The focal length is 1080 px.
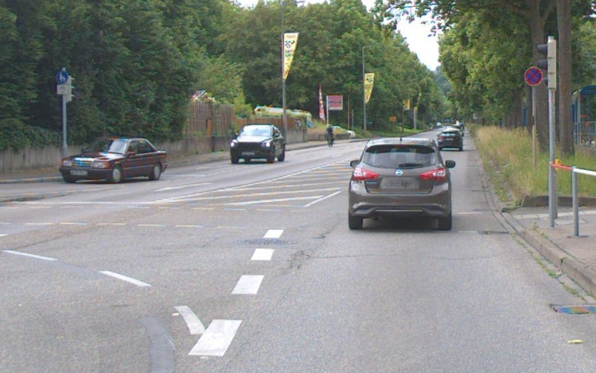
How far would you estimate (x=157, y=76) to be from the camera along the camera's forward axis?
50404mm

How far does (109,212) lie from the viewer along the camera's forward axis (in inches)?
894

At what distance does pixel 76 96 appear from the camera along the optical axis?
135 feet

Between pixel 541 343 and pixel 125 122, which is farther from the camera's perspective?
pixel 125 122

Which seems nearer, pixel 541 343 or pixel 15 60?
pixel 541 343

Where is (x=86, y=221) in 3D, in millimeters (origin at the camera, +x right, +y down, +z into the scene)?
(-3771, 590, 20152)

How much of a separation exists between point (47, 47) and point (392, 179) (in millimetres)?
23637

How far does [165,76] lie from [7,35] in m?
15.6

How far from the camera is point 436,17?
3781 centimetres

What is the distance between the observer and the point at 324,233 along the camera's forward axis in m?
18.0

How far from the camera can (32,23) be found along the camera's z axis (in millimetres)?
36431

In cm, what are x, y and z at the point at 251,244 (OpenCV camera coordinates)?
(-67, 82, 1623)

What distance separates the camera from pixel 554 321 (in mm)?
9252

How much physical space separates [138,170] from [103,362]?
89.5 ft

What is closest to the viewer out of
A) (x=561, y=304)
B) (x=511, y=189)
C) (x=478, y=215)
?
(x=561, y=304)

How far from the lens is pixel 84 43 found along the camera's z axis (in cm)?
4021

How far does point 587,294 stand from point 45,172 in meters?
30.9

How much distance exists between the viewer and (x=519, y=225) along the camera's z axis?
1909 cm

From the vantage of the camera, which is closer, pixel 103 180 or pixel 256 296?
pixel 256 296

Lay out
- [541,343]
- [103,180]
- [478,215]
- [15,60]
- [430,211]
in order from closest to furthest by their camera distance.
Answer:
[541,343] → [430,211] → [478,215] → [103,180] → [15,60]

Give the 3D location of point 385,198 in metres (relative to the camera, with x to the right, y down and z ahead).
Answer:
(1.39, 0.18, 17.23)

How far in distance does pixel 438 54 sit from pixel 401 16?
1465 inches

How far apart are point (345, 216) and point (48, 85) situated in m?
20.5
